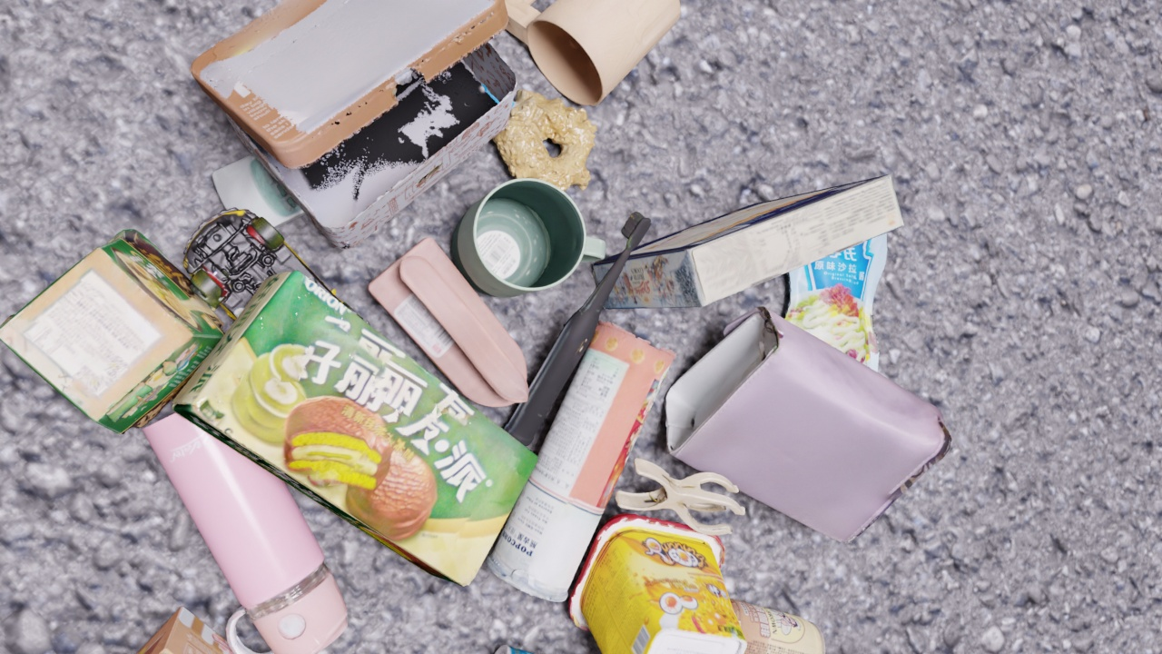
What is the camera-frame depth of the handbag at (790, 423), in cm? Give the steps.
Edges: (691, 367), (906, 488)
Physical size across the line of sight: about 20.9 cm
Size in the image = sqrt((906 - 691)^2 + (488 - 367)^2) = 247 px
Focal length: about 830 px
Distance = focal length * physical size / size in the image = 830 * 20.9 / 247 = 70.2 cm
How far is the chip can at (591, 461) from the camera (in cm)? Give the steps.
Edges: (637, 337), (519, 590)
Physical size across the line of sight: about 22.4 cm
Size in the image = sqrt((637 - 519)^2 + (590 - 337)^2) = 279 px
Distance = focal length * physical size / size in the image = 830 * 22.4 / 279 = 66.6 cm
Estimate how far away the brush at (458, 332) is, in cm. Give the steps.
Edges: (399, 258), (519, 403)
Physical size across the line of sight: about 14.6 cm
Size in the image = sqrt((519 - 399)^2 + (403 - 258)^2) = 188 px
Distance = focal length * physical size / size in the image = 830 * 14.6 / 188 = 64.5 cm
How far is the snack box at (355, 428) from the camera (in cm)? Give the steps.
Edges: (226, 331), (510, 514)
Physical size across the line of sight: about 24.2 cm
Size in the image = sqrt((510 - 226)^2 + (514 - 331)^2) = 338 px
Distance = focal length * physical size / size in the image = 830 * 24.2 / 338 = 59.4 cm
